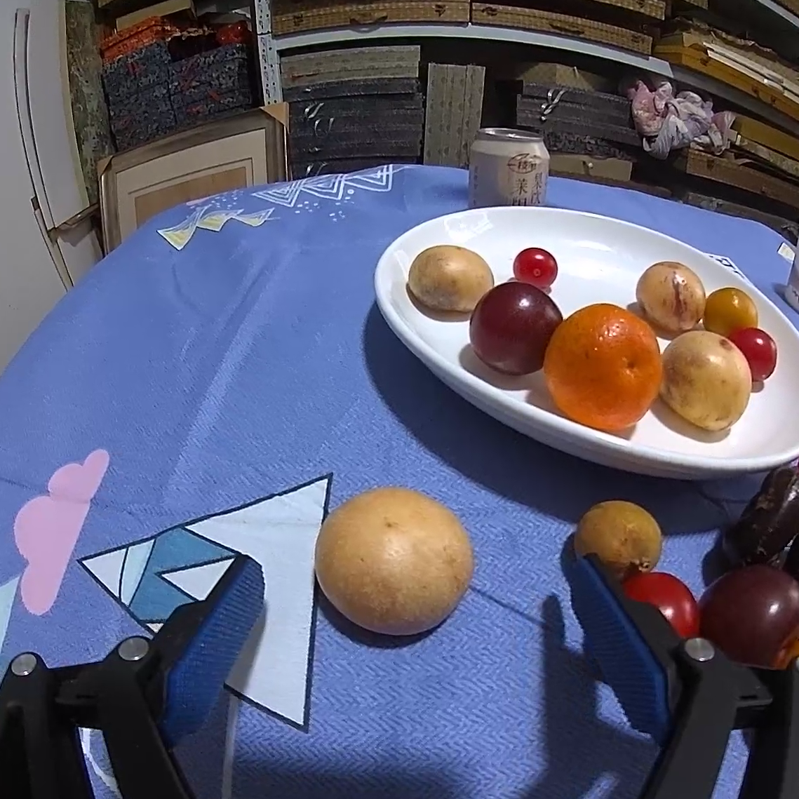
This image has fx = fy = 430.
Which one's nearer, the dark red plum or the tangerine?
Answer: The tangerine
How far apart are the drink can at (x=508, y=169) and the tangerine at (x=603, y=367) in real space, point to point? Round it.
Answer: 23 centimetres
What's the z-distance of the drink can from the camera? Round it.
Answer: 27 centimetres
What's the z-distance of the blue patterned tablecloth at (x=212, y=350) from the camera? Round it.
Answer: 22 centimetres
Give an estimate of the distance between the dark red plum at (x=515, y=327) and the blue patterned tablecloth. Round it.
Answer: 16 centimetres
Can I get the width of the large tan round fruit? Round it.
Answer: 4 centimetres
